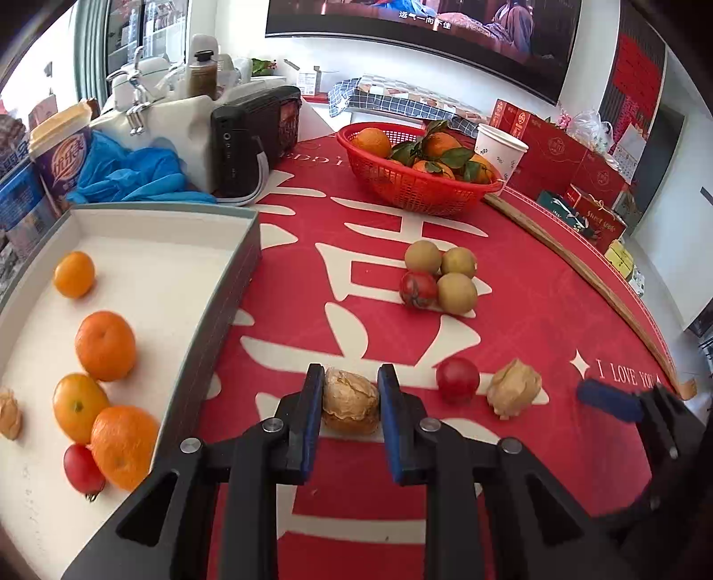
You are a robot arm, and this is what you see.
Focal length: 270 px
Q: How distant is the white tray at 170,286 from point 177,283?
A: 0.5 cm
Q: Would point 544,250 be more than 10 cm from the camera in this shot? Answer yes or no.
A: Yes
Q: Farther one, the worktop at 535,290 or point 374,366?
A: The worktop at 535,290
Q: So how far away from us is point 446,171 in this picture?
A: 19.4 cm
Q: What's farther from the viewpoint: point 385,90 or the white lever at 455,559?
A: Not in view
